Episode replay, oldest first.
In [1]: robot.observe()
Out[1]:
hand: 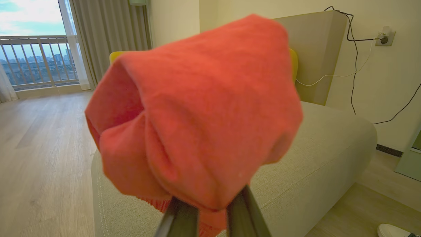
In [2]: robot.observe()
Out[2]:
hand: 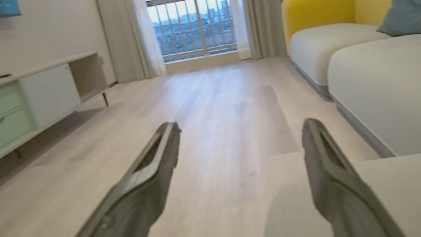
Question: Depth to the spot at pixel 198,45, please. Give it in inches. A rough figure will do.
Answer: The distance from the camera to the spot at pixel 198,45 is 156 inches.

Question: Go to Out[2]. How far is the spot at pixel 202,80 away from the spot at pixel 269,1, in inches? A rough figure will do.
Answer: A straight line from the spot at pixel 202,80 to the spot at pixel 269,1 would be 52 inches long.

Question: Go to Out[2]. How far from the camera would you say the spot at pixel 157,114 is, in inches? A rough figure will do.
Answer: The camera is separated from the spot at pixel 157,114 by 91 inches.

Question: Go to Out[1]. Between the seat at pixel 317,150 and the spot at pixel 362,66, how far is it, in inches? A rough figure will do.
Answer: The distance separating the spot at pixel 362,66 and the seat at pixel 317,150 is roughly 41 inches.

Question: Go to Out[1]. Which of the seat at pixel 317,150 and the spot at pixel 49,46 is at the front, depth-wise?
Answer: The seat at pixel 317,150 and the spot at pixel 49,46 differ in depth, and the closer of them is the seat at pixel 317,150.

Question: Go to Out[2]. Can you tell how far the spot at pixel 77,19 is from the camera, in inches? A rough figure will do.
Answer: The distance from the camera to the spot at pixel 77,19 is 123 inches.

